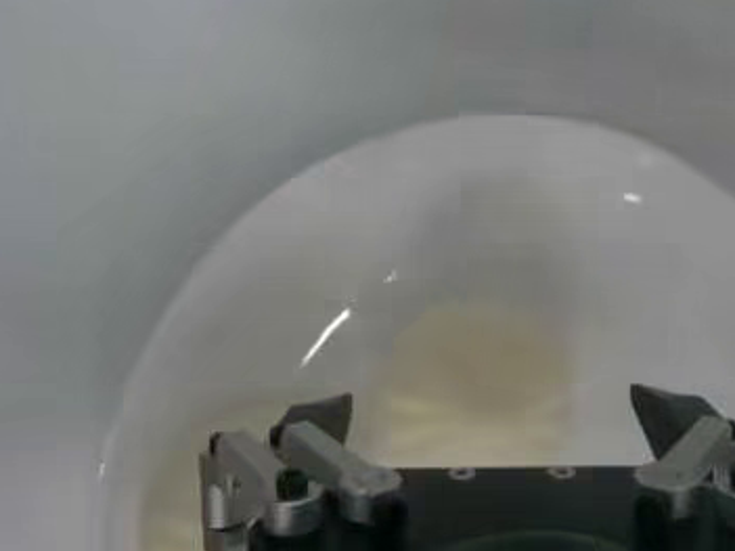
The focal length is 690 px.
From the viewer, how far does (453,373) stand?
28.6cm

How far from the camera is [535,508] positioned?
151mm

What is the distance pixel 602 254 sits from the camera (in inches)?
11.29

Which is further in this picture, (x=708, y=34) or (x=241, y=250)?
(x=708, y=34)

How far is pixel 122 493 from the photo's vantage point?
0.265 meters

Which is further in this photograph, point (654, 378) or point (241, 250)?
point (654, 378)

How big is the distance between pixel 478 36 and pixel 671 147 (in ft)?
0.331

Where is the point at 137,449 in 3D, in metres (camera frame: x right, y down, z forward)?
(-0.081, 0.062, 0.264)

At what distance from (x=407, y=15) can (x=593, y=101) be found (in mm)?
89

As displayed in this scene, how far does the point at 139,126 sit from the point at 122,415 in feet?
0.355

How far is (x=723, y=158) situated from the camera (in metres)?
0.298

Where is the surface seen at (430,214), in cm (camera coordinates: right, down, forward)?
(2.6, -2.4, 27.6)

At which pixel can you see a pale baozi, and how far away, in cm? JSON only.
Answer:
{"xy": [491, 357], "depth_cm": 28.8}

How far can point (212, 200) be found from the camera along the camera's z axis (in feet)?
0.920

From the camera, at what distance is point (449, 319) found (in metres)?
0.285

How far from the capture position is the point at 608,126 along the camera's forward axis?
0.293m

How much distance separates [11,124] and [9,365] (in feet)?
0.293
